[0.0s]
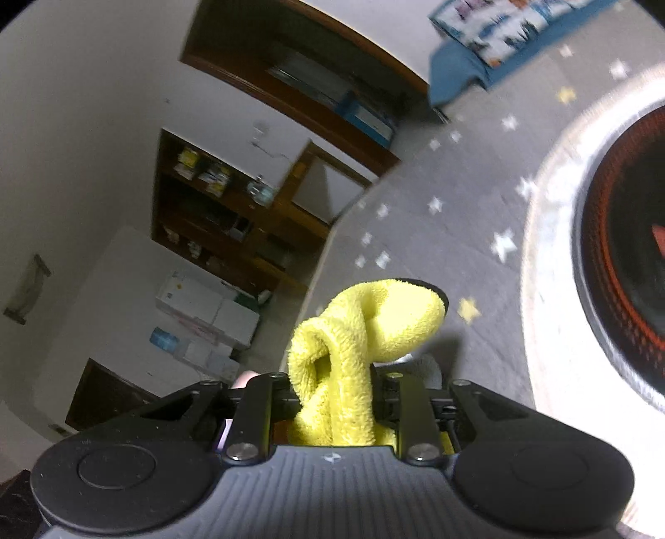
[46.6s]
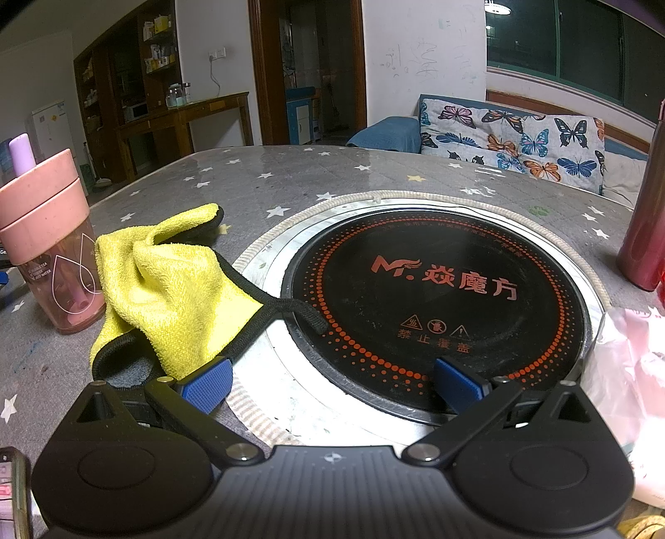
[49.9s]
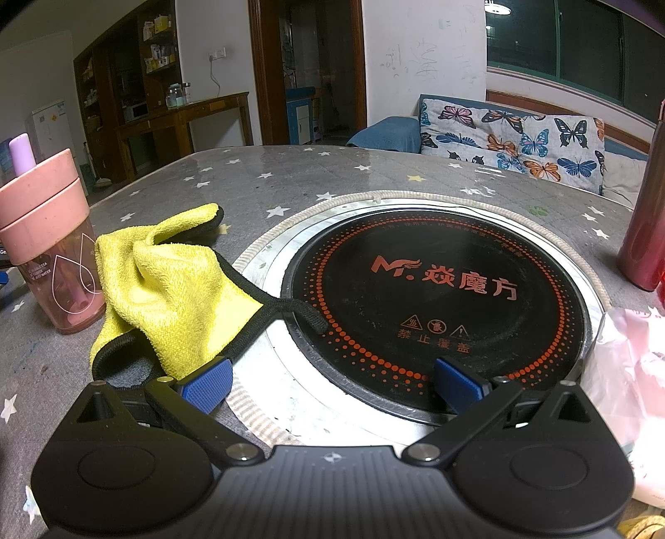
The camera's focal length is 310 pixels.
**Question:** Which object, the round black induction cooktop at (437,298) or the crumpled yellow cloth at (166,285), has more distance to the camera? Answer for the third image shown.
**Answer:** round black induction cooktop

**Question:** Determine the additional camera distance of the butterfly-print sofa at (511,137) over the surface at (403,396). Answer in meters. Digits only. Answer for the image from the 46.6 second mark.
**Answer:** 1.21

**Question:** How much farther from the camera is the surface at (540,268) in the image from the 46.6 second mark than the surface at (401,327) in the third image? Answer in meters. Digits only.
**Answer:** 0.04

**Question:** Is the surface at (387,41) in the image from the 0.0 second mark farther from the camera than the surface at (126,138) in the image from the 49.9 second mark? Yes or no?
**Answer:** no

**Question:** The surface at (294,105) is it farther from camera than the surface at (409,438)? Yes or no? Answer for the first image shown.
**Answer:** yes

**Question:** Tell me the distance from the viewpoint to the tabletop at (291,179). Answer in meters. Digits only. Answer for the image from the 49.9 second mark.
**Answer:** 0.40

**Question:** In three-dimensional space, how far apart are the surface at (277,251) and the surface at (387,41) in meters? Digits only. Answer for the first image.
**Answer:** 2.75

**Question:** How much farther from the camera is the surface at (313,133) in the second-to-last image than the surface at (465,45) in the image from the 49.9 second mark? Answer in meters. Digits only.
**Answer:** 2.04

